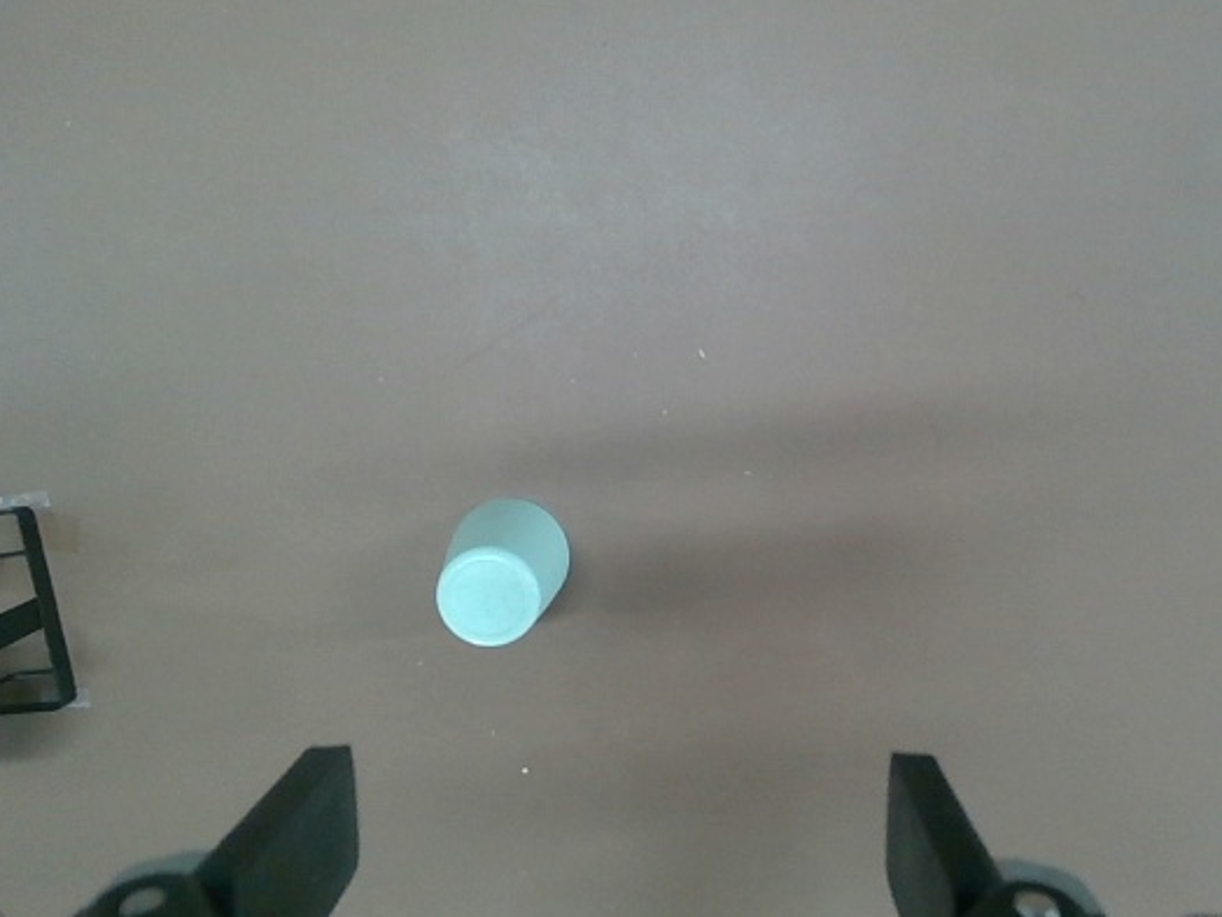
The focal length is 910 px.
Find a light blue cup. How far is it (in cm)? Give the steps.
Location: (507, 568)
Endpoints: (450, 547), (554, 599)
Apparent size = sqrt((554 - 450)^2 + (599 - 547)^2) = 116 px
Physical size ≈ 6.5 cm
Distance = focal length * physical size / apparent size = 910 * 6.5 / 116 = 51.0 cm
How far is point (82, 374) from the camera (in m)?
0.547
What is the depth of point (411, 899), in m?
0.612
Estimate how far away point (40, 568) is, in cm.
56.3
